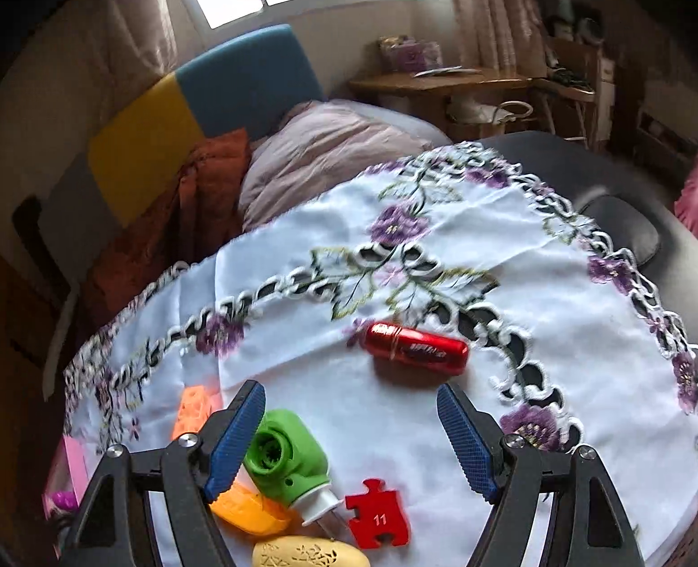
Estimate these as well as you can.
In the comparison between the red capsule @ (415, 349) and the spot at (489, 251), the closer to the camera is the red capsule @ (415, 349).
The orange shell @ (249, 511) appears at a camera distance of 4.6 in.
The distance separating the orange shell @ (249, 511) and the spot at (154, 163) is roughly 33.8 in.
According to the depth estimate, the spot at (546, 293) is 7.2 in from the camera.
